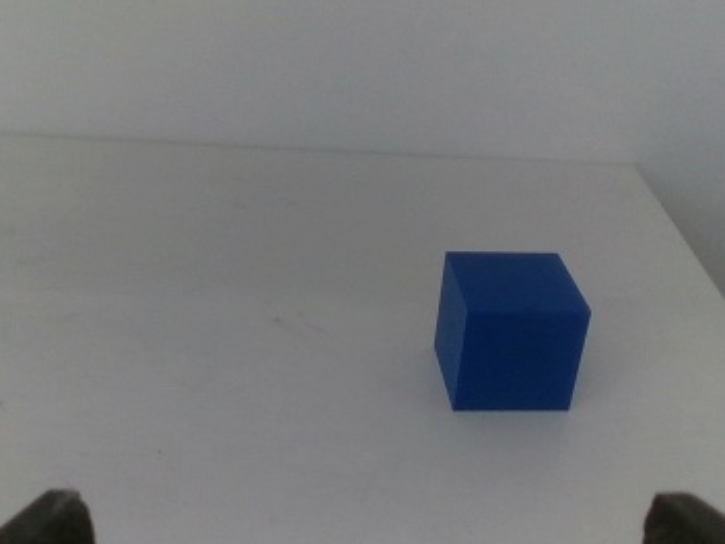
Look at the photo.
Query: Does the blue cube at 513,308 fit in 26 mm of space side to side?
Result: No
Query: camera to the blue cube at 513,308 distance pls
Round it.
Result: Somewhere near 38 cm.
